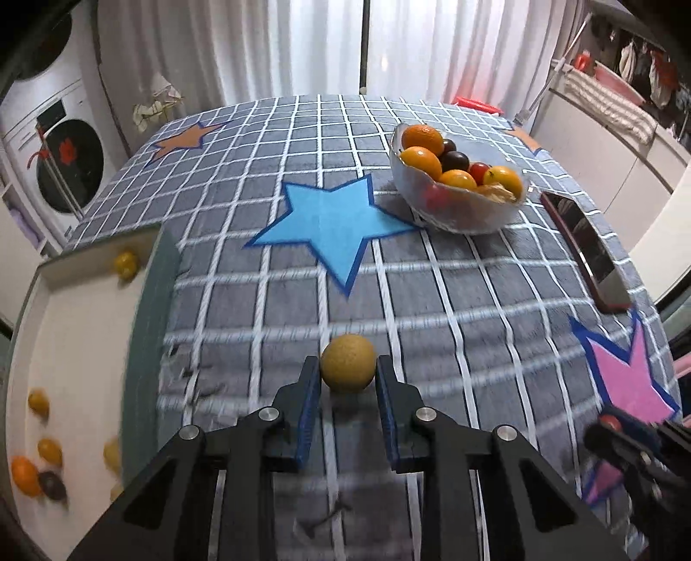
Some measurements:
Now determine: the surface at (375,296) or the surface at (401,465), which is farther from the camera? the surface at (375,296)
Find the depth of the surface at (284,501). 9.9 centimetres
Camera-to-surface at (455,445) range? 6.2 centimetres
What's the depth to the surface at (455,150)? 20.6 centimetres
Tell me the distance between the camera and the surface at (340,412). 12.6 centimetres
